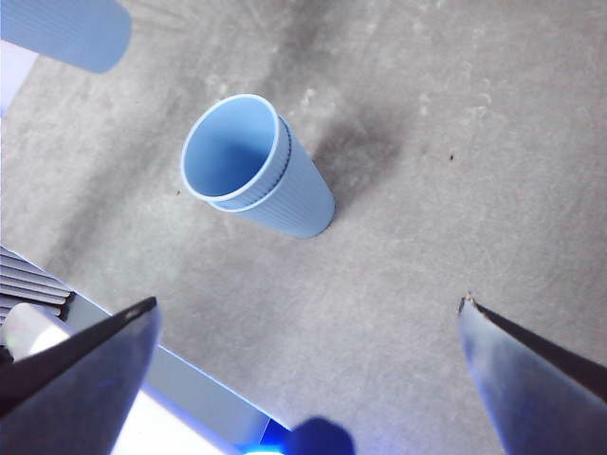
the point at (514, 306) depth from viewpoint:
302 millimeters
nearest to cam (the point at (468, 355)|the point at (309, 172)):
the point at (468, 355)
nearest to cam (the point at (111, 196)|the point at (523, 89)):
the point at (523, 89)
